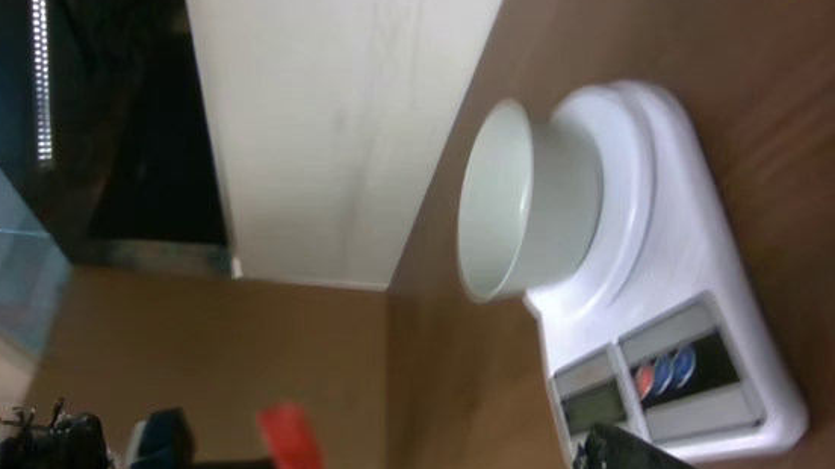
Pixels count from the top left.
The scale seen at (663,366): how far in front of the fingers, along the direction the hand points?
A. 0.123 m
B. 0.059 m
A.
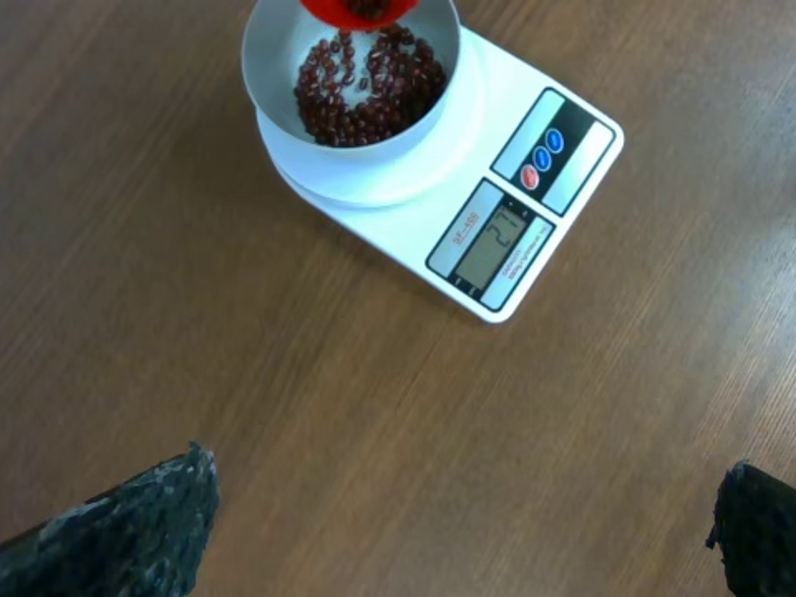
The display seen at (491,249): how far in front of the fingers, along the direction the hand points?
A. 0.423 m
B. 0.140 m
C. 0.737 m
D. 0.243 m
D.
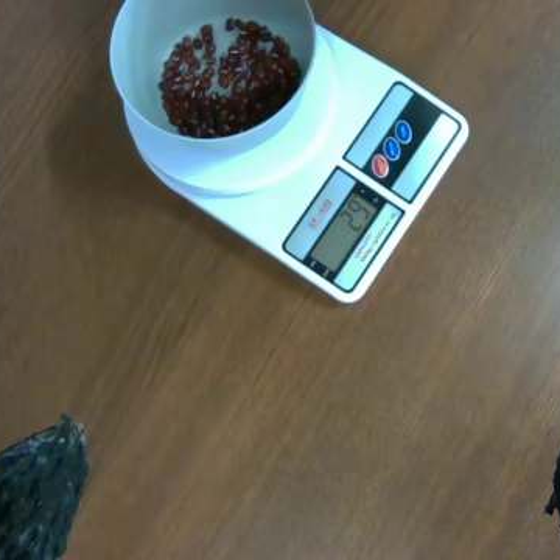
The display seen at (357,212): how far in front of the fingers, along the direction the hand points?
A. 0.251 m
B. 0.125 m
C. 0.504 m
A.
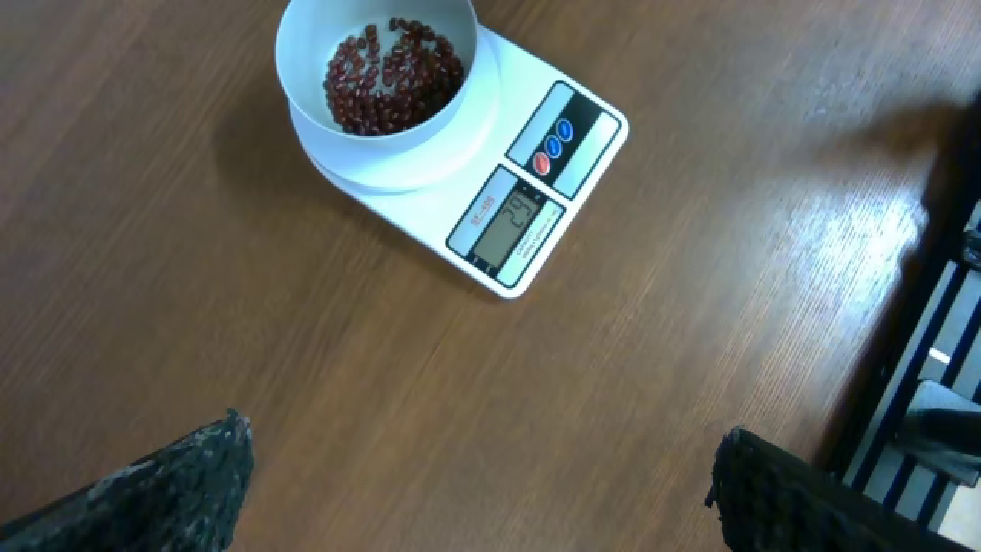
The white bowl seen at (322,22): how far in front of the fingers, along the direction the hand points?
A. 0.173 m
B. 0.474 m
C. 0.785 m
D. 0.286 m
D.
